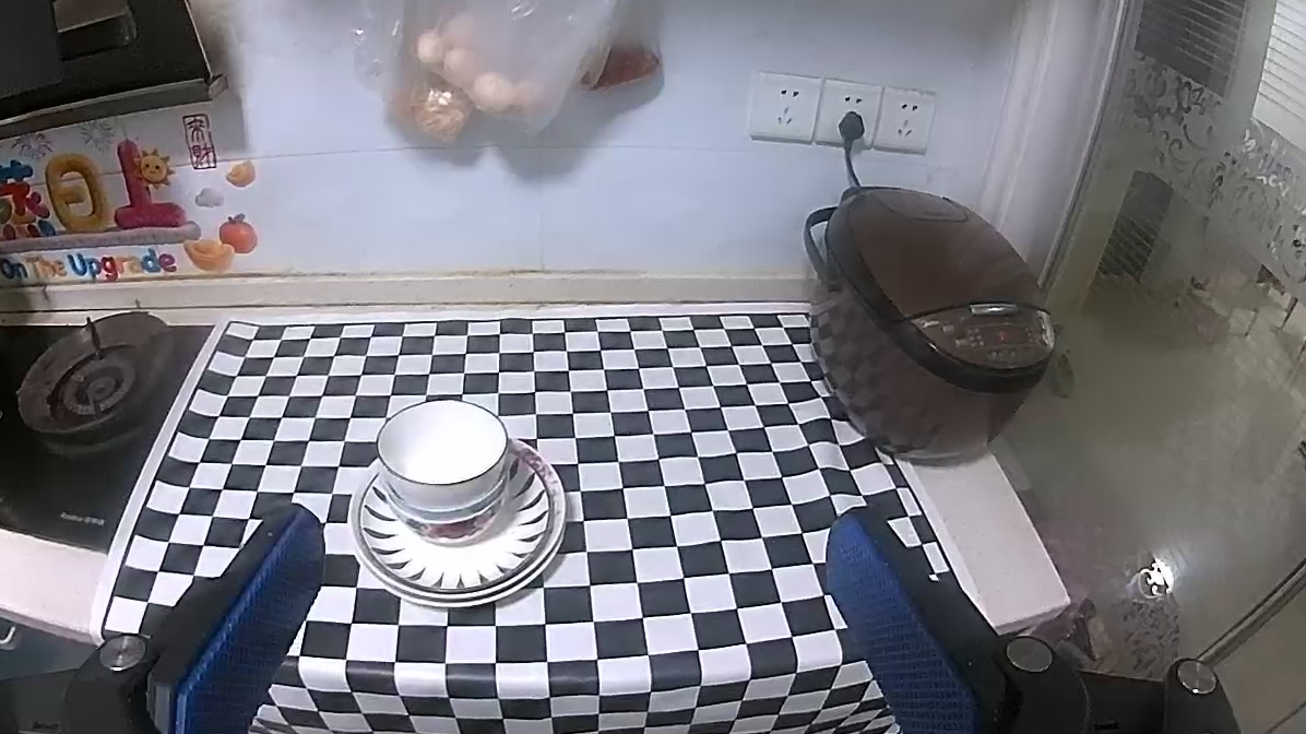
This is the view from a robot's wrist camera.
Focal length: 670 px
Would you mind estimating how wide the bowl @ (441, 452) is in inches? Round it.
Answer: ~4in
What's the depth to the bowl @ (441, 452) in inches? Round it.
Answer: ~21in
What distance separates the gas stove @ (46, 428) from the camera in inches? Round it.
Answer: ~25in
